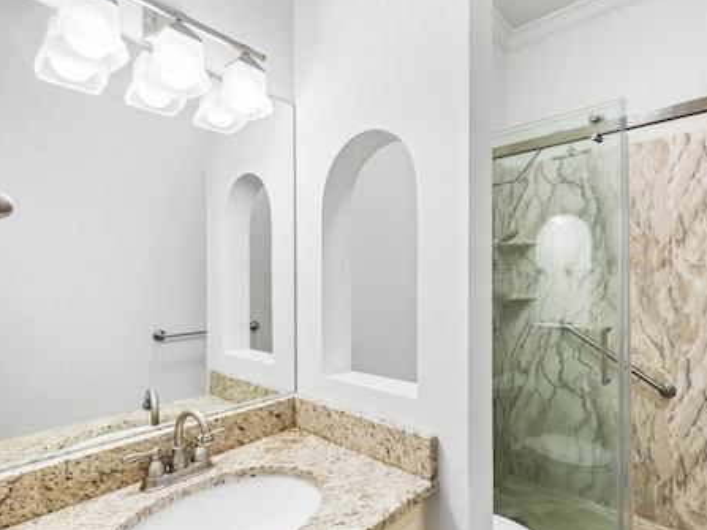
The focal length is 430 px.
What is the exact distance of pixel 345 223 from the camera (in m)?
1.42

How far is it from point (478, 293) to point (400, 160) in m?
1.53

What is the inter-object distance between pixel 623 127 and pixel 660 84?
2.56 ft

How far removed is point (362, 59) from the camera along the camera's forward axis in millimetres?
1250

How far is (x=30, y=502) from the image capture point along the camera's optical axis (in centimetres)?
93

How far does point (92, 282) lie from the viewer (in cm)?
112

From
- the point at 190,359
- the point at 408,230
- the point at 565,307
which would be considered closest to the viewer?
the point at 190,359

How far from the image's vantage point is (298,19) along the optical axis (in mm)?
1478

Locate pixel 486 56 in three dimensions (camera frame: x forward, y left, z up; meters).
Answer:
(1.07, -0.34, 0.53)

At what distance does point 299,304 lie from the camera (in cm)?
143

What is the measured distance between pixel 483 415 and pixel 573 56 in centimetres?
220

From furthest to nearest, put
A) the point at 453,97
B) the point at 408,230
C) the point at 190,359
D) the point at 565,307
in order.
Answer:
the point at 408,230 → the point at 565,307 → the point at 190,359 → the point at 453,97

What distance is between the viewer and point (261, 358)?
1.42m

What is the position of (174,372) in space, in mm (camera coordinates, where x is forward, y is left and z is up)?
(1247, 491, -304)

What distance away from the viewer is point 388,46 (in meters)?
1.18

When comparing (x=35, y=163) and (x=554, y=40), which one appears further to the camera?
(x=554, y=40)

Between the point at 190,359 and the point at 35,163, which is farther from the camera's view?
the point at 190,359

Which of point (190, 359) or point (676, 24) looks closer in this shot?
point (190, 359)

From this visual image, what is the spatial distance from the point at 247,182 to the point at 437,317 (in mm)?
782

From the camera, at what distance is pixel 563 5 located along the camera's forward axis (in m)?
2.25

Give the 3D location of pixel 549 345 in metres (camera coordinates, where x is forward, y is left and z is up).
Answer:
(1.88, -0.92, -0.38)

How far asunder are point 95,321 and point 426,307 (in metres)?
0.82

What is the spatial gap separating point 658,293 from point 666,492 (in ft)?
3.30
